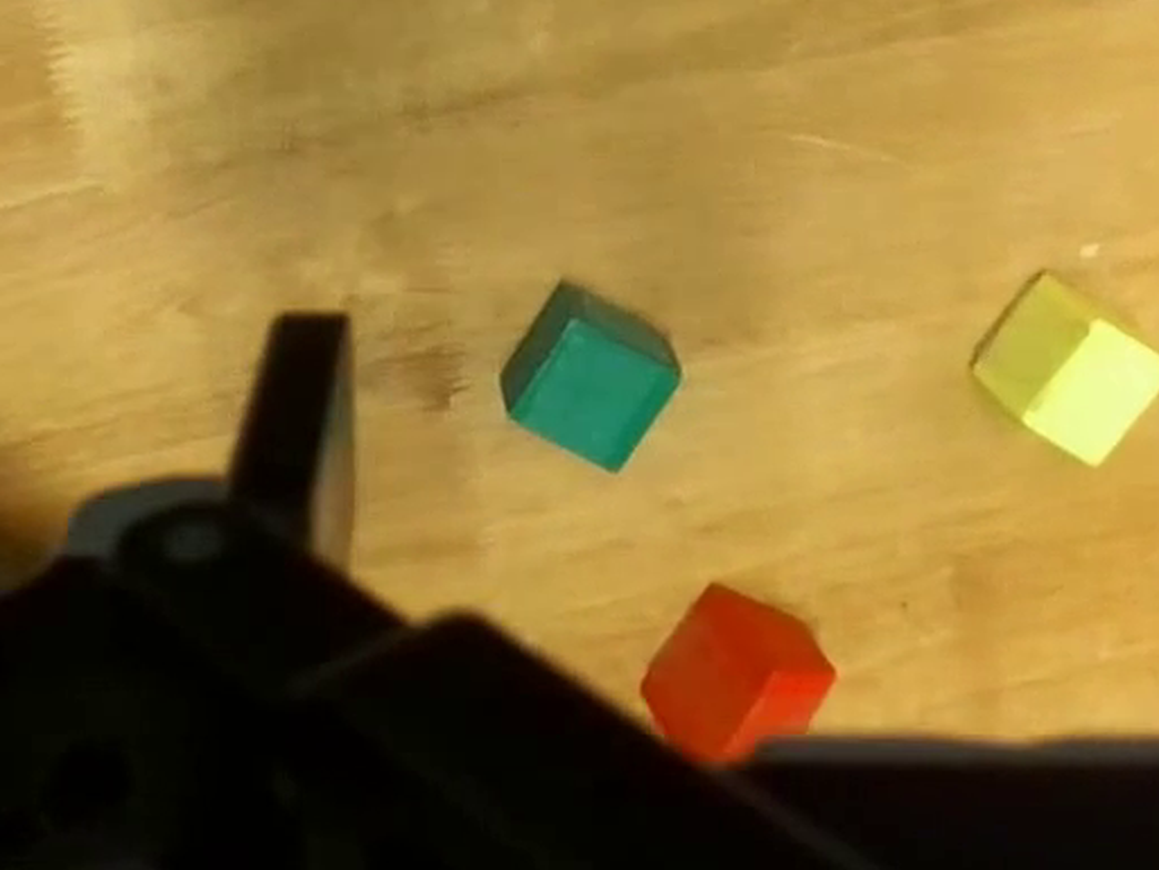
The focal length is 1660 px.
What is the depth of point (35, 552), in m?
0.440
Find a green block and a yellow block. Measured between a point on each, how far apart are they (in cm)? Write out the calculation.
Green block: pixel (597, 373), depth ≈ 41.8 cm
Yellow block: pixel (1069, 373), depth ≈ 42.8 cm
Offset in the image plane ≈ 12.2 cm
Depth offset = 42.8 − 41.8 = 1.0 cm
Straight-line distance = √(offset in the image plane² + depth offset²) = √(12.2² + 1.0²) = 12.2 cm
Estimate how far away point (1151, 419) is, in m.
0.459
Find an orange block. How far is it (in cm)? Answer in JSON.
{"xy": [737, 679], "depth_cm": 44.9}
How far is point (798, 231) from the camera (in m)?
0.433
